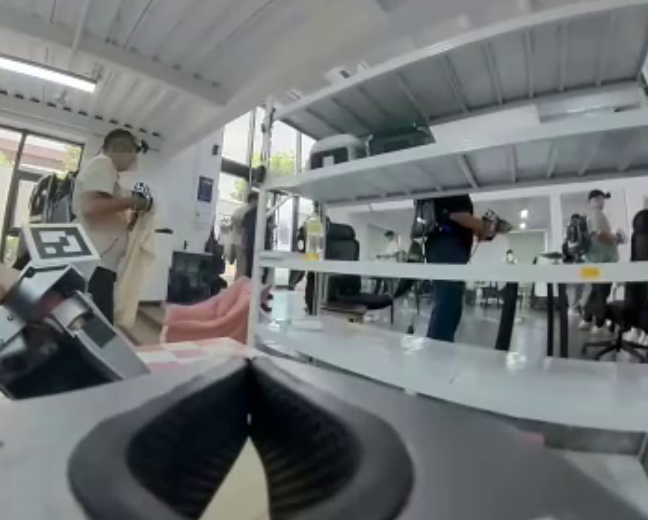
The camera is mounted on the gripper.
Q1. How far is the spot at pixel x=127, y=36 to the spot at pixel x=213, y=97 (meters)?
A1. 1.170 meters

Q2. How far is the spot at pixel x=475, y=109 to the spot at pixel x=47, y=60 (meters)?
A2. 4.040 meters

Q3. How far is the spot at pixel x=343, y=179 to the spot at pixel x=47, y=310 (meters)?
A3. 1.342 meters

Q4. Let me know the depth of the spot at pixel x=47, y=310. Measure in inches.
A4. 6.3 inches

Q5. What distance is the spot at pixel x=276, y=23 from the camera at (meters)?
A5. 1.863 meters

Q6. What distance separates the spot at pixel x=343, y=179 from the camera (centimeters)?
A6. 138.4 centimeters

